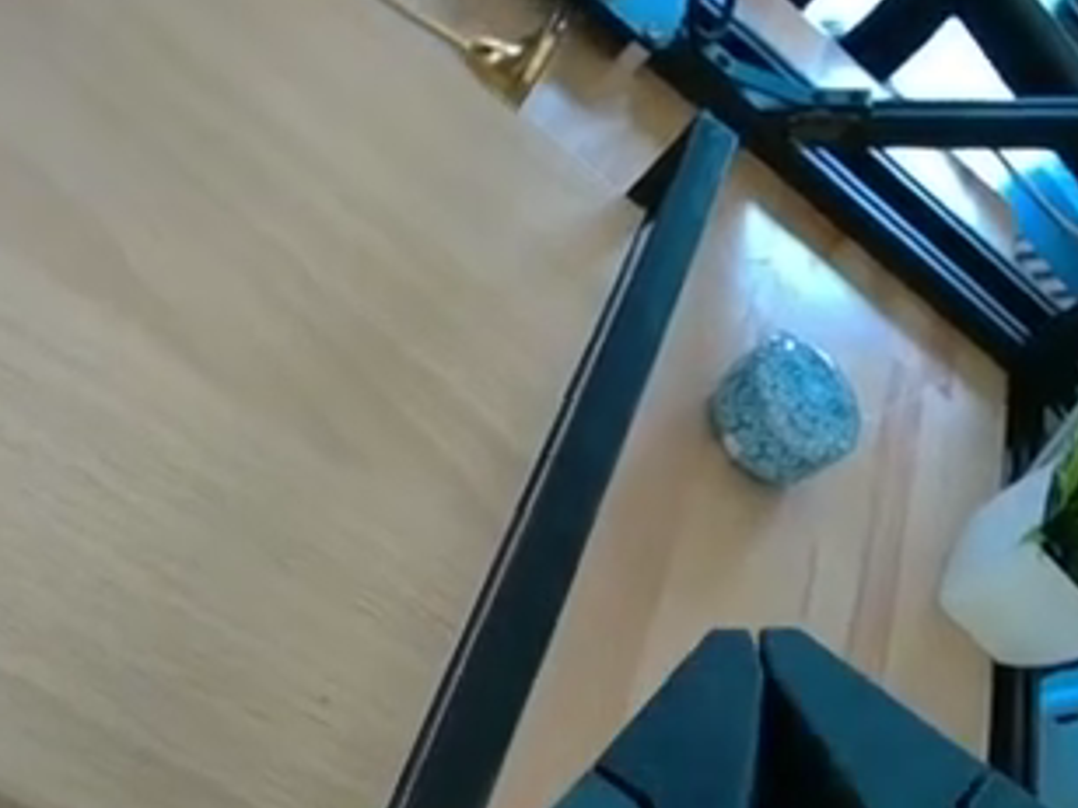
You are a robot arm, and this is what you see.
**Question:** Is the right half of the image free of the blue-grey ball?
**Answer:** No.

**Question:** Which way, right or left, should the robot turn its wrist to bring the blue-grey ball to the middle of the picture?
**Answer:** Right.

